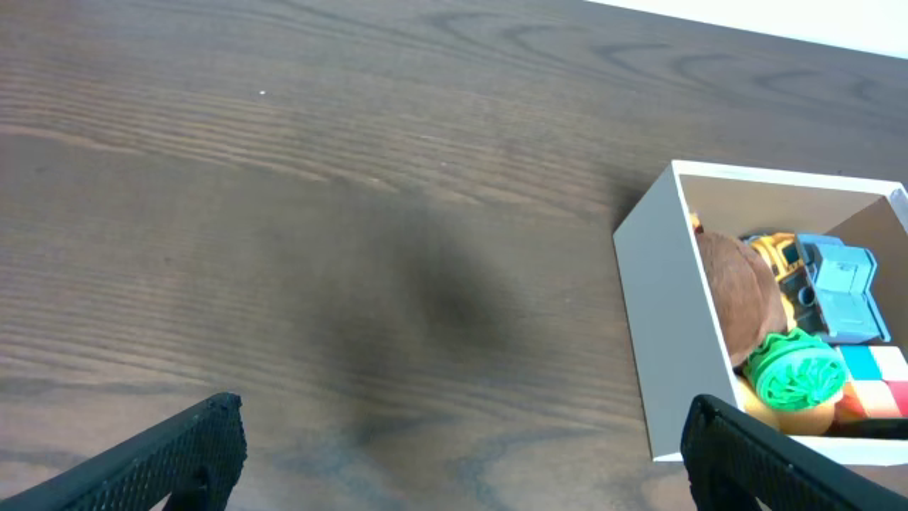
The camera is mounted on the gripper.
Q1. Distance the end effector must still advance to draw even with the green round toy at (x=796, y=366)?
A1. About 15.0 cm

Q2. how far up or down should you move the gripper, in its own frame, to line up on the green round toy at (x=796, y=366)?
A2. Down: 11.1 cm

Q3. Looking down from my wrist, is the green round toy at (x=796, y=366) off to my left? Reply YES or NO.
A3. NO

